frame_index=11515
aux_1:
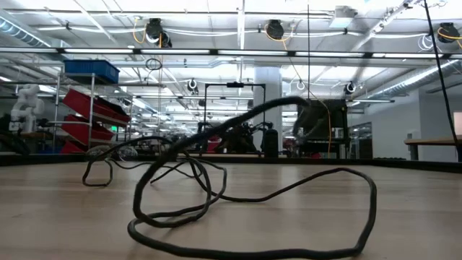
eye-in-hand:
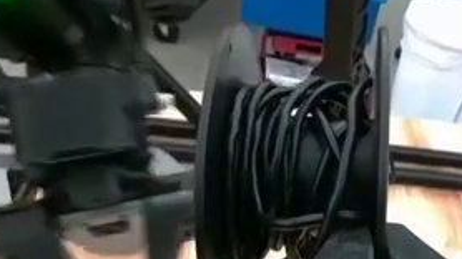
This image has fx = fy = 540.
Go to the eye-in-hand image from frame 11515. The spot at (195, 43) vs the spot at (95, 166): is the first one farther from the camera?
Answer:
Yes.
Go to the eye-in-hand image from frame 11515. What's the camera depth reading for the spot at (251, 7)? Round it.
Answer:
Somewhere near 211 cm.
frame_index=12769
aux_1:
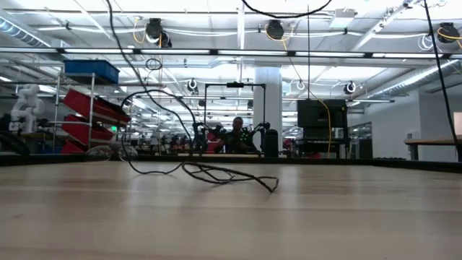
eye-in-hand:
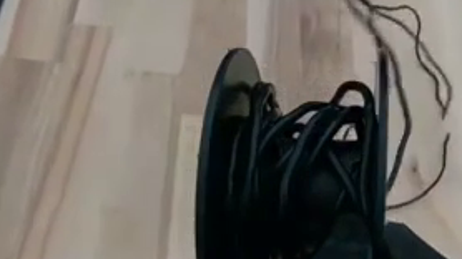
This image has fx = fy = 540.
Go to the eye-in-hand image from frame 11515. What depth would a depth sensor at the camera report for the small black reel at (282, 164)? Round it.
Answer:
12 cm, roughly.
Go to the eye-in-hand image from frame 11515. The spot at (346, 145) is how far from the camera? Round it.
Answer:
Roughly 12 cm.
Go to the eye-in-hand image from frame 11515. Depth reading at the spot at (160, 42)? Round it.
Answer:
Looks like 268 cm.
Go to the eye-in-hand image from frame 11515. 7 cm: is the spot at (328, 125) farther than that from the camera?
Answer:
Yes.
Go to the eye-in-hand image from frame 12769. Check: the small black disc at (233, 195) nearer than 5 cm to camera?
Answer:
No.
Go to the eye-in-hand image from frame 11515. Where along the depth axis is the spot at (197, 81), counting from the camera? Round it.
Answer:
It's 241 cm away.
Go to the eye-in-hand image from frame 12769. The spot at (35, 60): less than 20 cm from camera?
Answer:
No.
